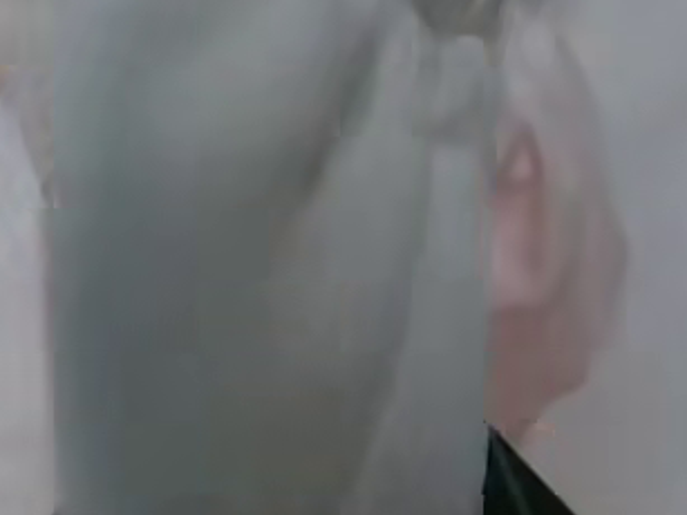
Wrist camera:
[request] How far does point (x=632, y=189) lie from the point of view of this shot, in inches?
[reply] 8.8 in
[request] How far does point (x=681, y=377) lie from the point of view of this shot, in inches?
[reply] 7.8 in
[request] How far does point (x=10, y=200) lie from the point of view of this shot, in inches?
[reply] 9.7 in
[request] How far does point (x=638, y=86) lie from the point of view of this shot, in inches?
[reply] 9.4 in
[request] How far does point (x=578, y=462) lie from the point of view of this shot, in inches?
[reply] 7.2 in
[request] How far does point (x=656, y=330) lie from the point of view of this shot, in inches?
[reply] 8.0 in
